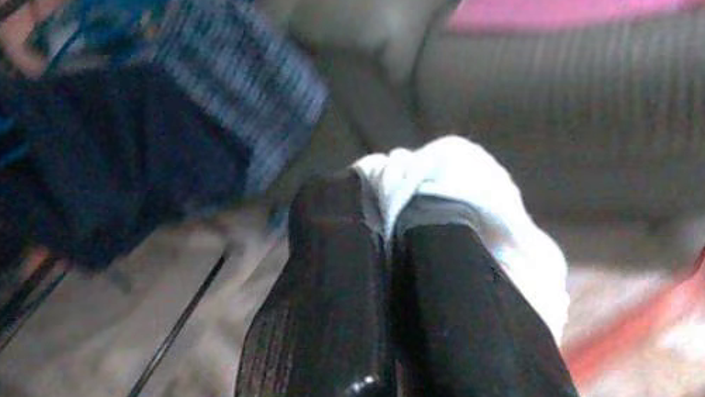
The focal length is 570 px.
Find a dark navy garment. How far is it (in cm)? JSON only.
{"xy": [125, 156], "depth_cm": 79.8}
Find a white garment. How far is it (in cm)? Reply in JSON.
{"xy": [451, 168], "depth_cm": 9.1}
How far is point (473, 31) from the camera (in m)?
0.893
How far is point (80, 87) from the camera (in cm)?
78.5
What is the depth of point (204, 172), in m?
0.850
